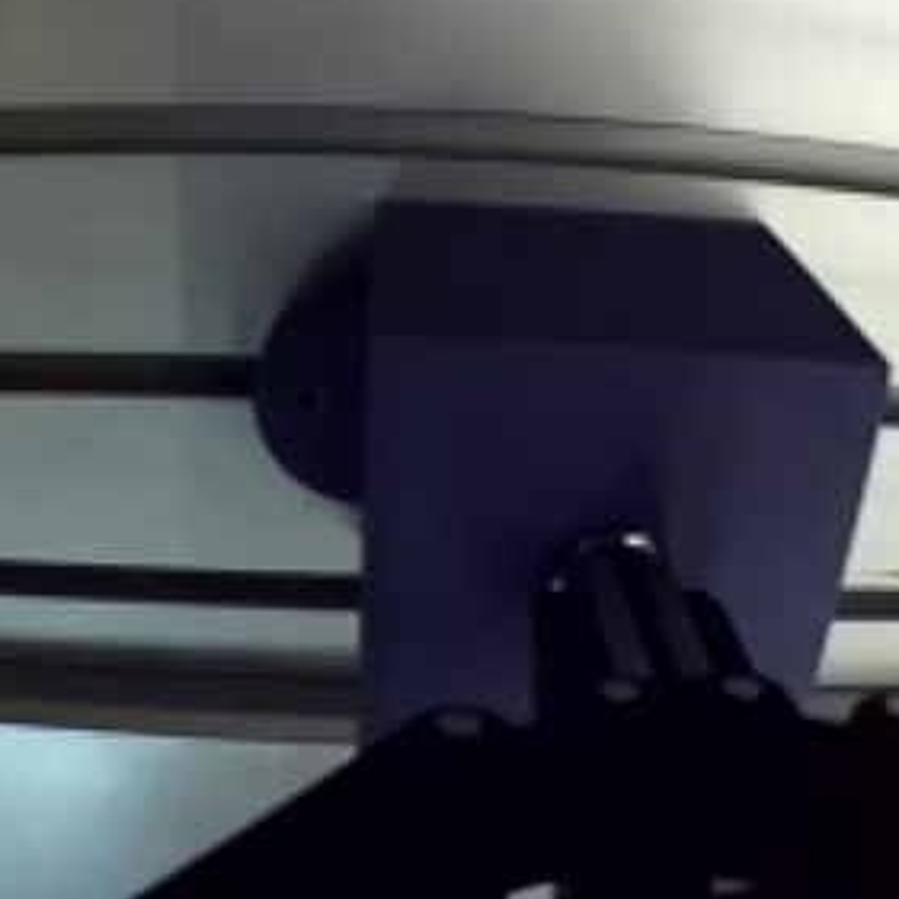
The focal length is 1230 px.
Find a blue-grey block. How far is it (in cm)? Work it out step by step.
Position in the image: (625, 379)
Edges: (365, 470), (861, 480)
Size in the image = √((861 - 365)² + (480 - 470)²) = 496 px
True size ≈ 7.3 cm
Depth = focal length · true size / size in the image = 1230 · 7.3 / 496 = 18.1 cm
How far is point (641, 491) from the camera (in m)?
0.17
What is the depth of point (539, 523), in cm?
17.6
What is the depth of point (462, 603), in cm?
18.2
